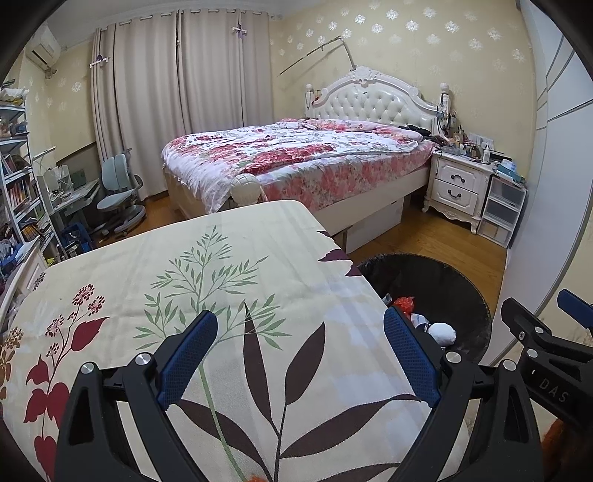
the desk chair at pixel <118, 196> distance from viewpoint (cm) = 173.7
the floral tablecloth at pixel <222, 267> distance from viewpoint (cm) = 30.5
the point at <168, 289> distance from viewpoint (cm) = 26.9
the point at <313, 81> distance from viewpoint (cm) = 248.3
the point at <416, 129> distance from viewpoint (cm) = 158.6
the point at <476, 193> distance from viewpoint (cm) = 131.7
